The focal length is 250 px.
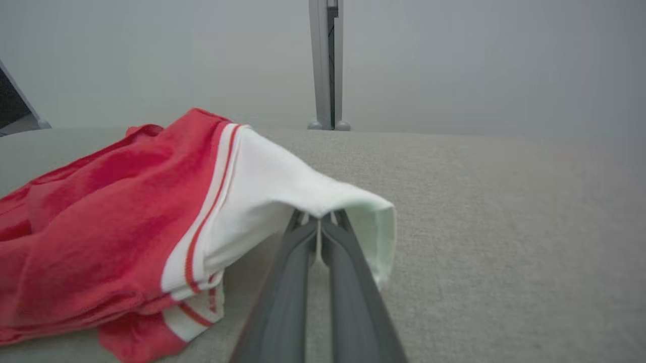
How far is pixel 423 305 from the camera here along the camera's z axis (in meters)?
0.137

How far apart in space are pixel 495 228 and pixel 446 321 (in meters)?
0.088

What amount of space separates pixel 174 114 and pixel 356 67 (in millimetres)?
509

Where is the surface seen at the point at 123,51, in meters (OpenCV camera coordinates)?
(-0.496, -0.320, 0.600)

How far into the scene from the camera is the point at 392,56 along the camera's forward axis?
516 mm

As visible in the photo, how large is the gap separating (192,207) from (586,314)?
0.740ft

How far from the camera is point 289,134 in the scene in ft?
1.072

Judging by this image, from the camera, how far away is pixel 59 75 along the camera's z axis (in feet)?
2.221

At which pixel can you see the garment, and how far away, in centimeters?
(101, 222), 11.4 centimeters

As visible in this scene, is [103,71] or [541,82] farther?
[103,71]

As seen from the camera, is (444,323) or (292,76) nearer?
(444,323)

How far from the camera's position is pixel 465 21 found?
0.458 m

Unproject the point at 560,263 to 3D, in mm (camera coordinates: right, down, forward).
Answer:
(156, 56, 153)

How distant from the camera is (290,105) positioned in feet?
2.002

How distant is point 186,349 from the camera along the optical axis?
125mm

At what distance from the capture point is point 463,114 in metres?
0.556

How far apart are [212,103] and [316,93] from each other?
0.278 m

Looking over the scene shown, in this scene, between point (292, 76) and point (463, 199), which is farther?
point (292, 76)
